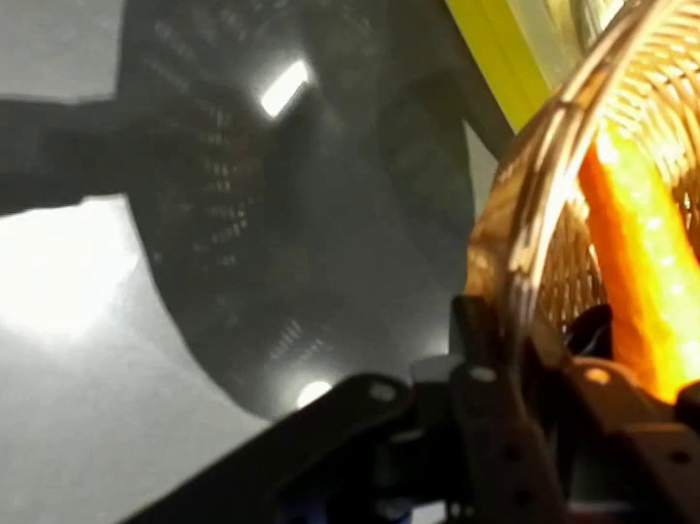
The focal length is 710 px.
How far away from the viewer does the carrot at column 655, row 283 sit? Report lengths in metres. Round it.
0.16
From the camera's point of view, is the surface at column 491, row 34 or the surface at column 7, row 58 farther away?
surface at column 491, row 34
What's the length of the vector from the surface at column 92, row 57 to the carrot at column 655, row 283? Report lengths in metres. Round it.
0.23
Which one's nearer, the surface at column 364, row 291 or the surface at column 5, row 522?
surface at column 5, row 522
Is the surface at column 496, row 336 more in the foreground than the surface at column 81, row 354?
yep
